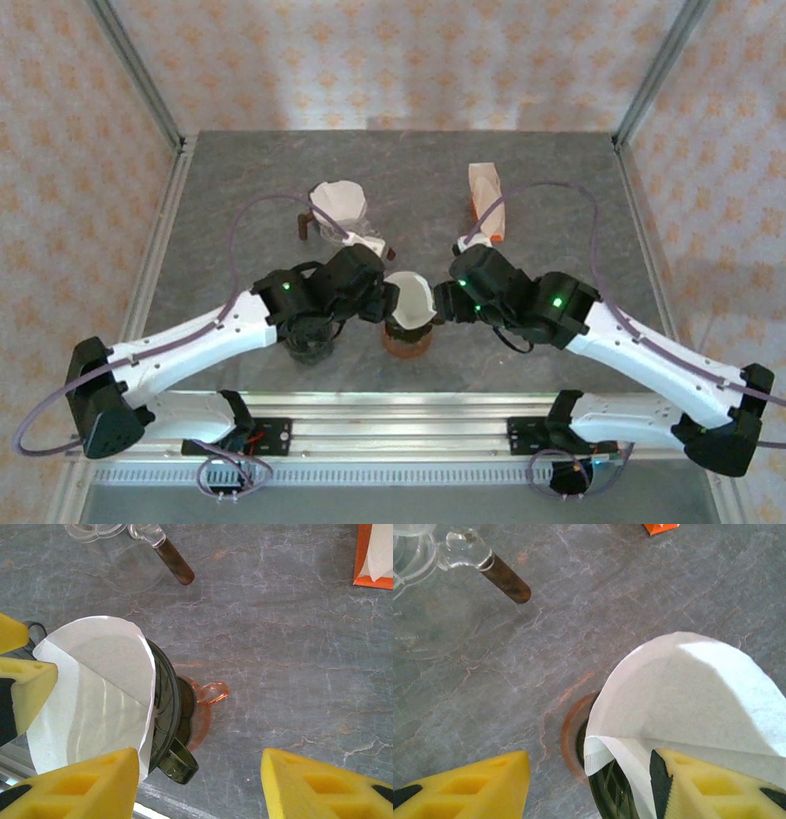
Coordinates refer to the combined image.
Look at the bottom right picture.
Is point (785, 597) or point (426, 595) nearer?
point (426, 595)

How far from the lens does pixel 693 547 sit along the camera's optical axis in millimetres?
357

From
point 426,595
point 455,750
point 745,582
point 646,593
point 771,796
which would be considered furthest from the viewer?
point 745,582

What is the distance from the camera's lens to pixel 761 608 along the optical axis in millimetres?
356

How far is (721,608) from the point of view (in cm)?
34.2

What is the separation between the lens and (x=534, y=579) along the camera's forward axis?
0.973 feet

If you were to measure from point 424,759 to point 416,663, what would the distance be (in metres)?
0.097

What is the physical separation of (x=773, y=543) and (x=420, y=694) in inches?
21.47

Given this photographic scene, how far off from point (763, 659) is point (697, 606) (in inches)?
4.71

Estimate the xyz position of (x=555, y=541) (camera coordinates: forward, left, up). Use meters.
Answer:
(0.314, 0.040, 0.171)

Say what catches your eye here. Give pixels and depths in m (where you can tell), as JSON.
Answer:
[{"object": "brown handle", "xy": [506, 579], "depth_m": 0.218}, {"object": "filter", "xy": [688, 702]}]

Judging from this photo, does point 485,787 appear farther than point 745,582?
No

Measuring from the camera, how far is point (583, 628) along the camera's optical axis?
295mm

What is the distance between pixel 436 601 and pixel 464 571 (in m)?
0.048

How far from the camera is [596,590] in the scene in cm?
31.0

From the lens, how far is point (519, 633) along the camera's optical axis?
0.913 feet

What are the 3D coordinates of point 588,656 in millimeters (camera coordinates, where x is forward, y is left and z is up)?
(288, -2, 19)

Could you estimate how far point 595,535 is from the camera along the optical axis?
0.328m
